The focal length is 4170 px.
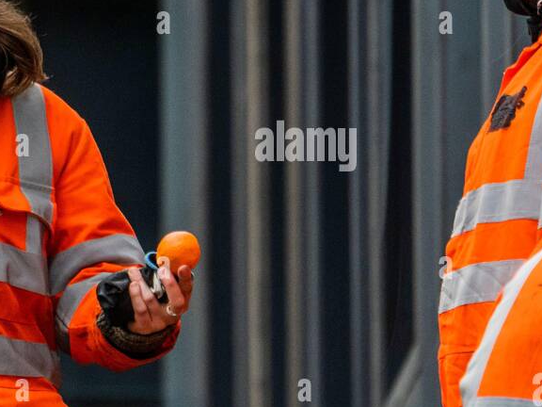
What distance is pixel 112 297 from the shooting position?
8.24m

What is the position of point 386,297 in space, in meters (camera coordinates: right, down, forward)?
(0.56, 0.45, 20.25)

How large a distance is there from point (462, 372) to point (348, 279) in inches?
516

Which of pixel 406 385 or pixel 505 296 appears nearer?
pixel 505 296

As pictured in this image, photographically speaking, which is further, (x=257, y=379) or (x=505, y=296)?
(x=257, y=379)

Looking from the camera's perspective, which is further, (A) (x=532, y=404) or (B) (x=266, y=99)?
(B) (x=266, y=99)

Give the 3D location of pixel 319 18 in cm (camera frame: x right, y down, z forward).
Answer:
(25, -95, 2139)

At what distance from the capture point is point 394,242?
1942 cm

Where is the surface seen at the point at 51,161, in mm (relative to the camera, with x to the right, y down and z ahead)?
(-459, -88, 8723)

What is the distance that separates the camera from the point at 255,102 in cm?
2414

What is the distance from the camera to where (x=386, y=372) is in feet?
69.8

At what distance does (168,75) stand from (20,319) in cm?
2178

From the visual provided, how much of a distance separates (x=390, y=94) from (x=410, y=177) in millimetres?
905

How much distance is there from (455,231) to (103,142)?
72.5 feet

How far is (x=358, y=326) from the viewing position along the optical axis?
21.1 metres

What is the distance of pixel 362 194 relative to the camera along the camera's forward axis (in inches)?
803

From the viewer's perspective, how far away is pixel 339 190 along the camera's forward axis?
75.4 ft

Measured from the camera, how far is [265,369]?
24.2m

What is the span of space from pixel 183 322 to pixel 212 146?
1.64 meters

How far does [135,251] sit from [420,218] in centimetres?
987

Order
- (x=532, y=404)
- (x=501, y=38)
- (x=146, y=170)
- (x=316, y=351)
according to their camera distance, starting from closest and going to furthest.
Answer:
(x=532, y=404), (x=501, y=38), (x=316, y=351), (x=146, y=170)

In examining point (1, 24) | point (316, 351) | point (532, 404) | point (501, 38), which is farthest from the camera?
point (316, 351)

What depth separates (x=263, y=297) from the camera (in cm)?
2391
